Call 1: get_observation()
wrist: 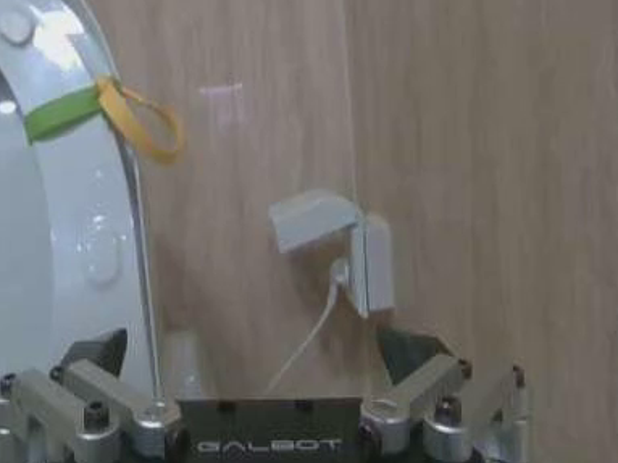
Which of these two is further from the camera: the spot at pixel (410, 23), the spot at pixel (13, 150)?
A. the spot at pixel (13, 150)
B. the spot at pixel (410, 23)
B. the spot at pixel (410, 23)
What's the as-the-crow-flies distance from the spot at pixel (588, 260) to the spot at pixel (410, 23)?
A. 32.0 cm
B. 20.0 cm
A. 32.0 cm
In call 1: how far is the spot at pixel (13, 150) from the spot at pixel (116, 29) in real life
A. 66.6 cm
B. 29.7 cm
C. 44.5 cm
B. 29.7 cm
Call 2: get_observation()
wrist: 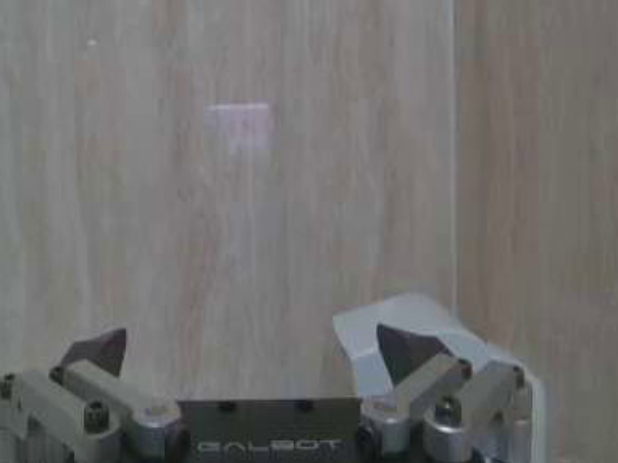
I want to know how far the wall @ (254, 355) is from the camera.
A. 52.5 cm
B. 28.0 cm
A. 52.5 cm
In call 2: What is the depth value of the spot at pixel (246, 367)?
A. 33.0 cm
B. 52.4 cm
B. 52.4 cm
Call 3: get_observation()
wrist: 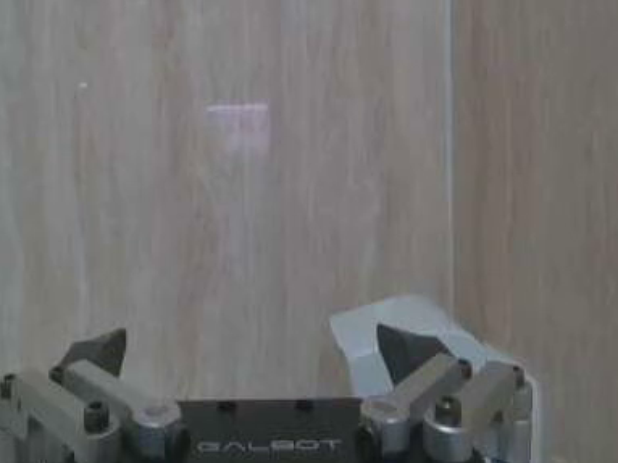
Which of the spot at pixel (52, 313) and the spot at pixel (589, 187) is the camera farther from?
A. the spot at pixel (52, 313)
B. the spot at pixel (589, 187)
A. the spot at pixel (52, 313)
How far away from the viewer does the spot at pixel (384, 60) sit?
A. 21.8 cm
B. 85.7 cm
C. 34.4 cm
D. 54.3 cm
D. 54.3 cm
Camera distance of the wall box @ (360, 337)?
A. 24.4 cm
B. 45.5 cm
B. 45.5 cm
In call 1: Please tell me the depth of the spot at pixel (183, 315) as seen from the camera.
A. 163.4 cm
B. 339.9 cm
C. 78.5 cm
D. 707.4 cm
C. 78.5 cm
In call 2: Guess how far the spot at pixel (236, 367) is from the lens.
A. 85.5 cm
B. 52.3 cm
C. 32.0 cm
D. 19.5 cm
B. 52.3 cm
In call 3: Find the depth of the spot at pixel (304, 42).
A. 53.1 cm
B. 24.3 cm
A. 53.1 cm
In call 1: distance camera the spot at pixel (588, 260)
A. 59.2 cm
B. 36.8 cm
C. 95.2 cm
B. 36.8 cm
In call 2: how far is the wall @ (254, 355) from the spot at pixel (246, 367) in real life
1.2 cm.
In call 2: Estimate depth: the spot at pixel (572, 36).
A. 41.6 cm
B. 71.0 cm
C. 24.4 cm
A. 41.6 cm
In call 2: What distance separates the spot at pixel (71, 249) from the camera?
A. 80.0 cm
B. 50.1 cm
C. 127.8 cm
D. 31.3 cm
B. 50.1 cm
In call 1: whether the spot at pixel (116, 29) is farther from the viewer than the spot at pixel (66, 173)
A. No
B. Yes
B. Yes
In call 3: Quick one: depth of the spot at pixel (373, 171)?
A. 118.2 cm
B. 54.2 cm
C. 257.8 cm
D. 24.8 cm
B. 54.2 cm
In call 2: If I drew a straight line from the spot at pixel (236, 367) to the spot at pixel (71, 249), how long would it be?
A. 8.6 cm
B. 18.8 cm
B. 18.8 cm
